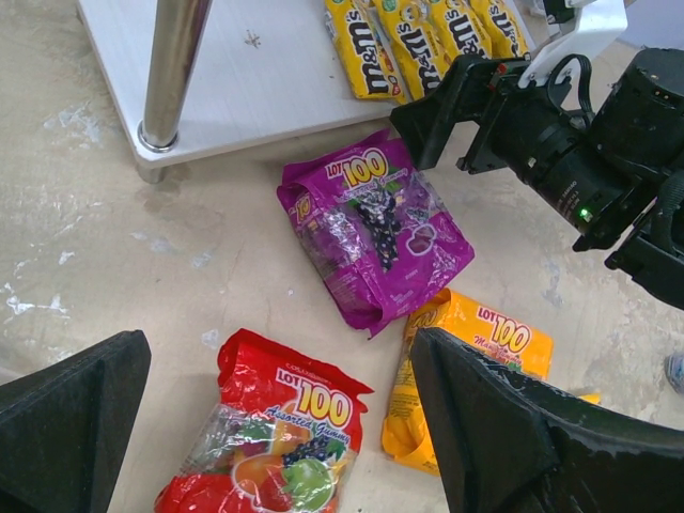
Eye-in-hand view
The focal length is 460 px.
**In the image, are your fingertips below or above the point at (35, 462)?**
above

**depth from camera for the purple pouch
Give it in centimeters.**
about 42.6 cm

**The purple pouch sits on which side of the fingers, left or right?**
right

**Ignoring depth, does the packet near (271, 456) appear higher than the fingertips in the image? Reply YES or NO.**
NO

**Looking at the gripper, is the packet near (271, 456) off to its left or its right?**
left

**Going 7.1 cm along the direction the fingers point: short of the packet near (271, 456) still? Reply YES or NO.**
NO

